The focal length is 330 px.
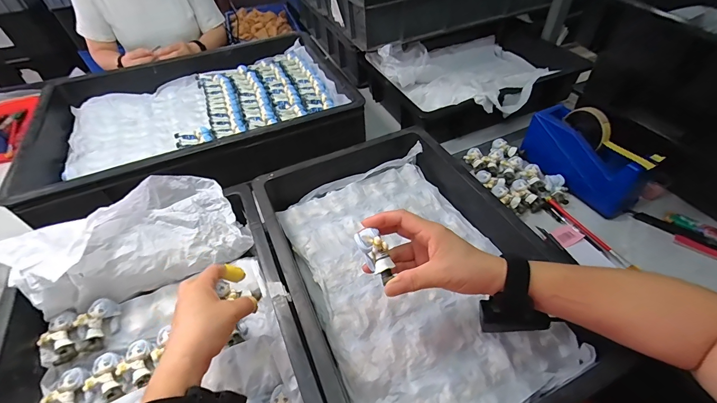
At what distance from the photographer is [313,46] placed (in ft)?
2.637

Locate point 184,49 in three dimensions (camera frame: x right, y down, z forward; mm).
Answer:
(-514, -450, 987)

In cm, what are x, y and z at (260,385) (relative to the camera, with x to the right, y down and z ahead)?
(-11.5, 21.7, 38.3)

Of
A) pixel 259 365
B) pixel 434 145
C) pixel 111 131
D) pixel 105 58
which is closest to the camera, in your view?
pixel 259 365

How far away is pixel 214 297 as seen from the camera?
1.089ft

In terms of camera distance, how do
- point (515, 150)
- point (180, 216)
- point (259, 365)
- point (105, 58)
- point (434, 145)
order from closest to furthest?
point (259, 365), point (180, 216), point (434, 145), point (515, 150), point (105, 58)

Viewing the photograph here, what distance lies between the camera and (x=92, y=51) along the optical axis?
108.6 centimetres

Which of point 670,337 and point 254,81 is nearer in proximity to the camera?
point 670,337

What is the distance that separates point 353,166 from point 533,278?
0.366m

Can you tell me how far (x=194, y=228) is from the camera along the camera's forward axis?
18.69 inches

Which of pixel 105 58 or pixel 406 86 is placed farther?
pixel 105 58

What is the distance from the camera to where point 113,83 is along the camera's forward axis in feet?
2.507

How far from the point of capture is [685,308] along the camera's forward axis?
0.267 m

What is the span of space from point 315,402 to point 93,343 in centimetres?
30.6

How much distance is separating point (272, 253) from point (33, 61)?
254.2 centimetres

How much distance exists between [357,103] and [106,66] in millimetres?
988

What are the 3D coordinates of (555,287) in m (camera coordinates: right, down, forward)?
(0.185, 0.081, 0.301)

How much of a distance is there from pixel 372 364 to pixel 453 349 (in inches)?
3.81

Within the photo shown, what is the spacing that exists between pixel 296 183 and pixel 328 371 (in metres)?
0.324

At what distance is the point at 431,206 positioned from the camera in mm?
544

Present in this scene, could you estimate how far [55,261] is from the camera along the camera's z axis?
395 millimetres

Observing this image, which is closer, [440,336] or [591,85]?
[440,336]

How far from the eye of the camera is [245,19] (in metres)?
2.104
